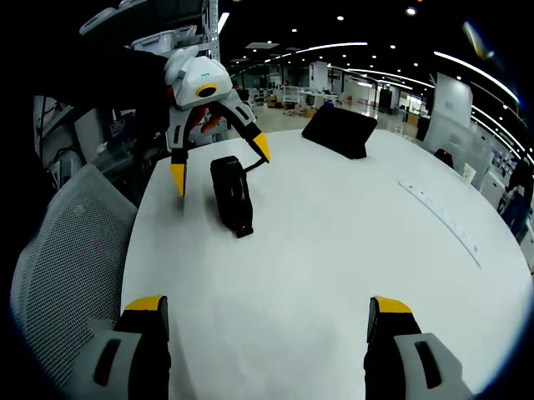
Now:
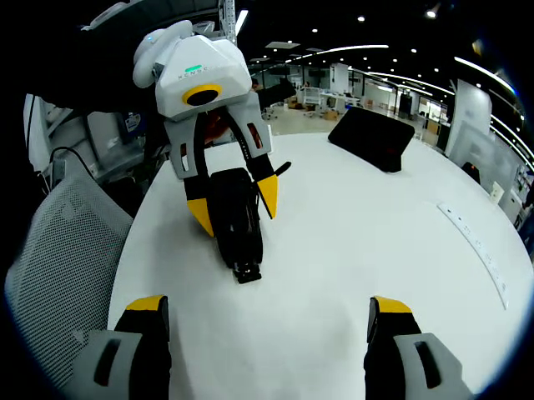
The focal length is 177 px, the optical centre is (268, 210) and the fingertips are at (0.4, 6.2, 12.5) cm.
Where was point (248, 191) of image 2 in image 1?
[238, 171]
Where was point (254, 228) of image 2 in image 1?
[247, 197]
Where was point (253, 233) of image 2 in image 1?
[245, 201]
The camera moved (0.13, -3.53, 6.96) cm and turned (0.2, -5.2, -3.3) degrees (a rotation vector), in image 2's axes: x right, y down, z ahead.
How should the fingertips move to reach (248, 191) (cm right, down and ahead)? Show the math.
Same point in image 1: (238, 171)
Lens distortion: small
Corrected for the turn = (238, 171) rotated by (-0.2, 5.2, 3.3) degrees = (257, 171)
Disparity in y = 171 − 191 = -20 px
Pixels from centre = 171 − 210 = -39 px
Depth = (focal length × move down − pixels from centre × move ahead) / disparity = (177 × (-3.53) − (-39) × 6.96) / (-20) = (-624.81 − (-271.44)) / (-20) = -353.37 / (-20) = 17.7 cm
Right of the camera = (x − centre x) × depth / focal length = (248 − 268) × 17.7 / 177 = -2.0 cm
Down from the camera = (y − centre y) × depth / focal length = (191 − 210) × 17.7 / 177 = -1.9 cm
Offset = (right, down, depth) − fingertips = (-2.0, -1.9, 17.7) − (0.4, 6.2, 12.5) = (-2.4, -8.1, 5.2) cm
If I closed now, would that point be between the fingertips? no
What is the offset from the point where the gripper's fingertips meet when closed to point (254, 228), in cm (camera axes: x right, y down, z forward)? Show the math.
Same point in image 1: (247, 197)
Lens distortion: small
Corrected for the turn = (247, 197) rotated by (-0.2, 5.2, 3.3) degrees = (264, 197)
Disparity in y = 197 − 228 = -31 px
Pixels from centre = 197 − 210 = -13 px
Depth = (focal length × move down − pixels from centre × move ahead) / disparity = (177 × (-3.53) − (-13) × 6.96) / (-31) = (-624.81 − (-90.48)) / (-31) = -534.33 / (-31) = 17.2 cm
Right of the camera = (x − centre x) × depth / focal length = (254 − 268) × 17.2 / 177 = -1.4 cm
Down from the camera = (y − centre y) × depth / focal length = (228 − 210) × 17.2 / 177 = 1.7 cm
Offset = (right, down, depth) − fingertips = (-1.4, 1.7, 17.2) − (0.4, 6.2, 12.5) = (-1.8, -4.5, 4.7) cm
If I closed now, would that point be between the fingertips? no
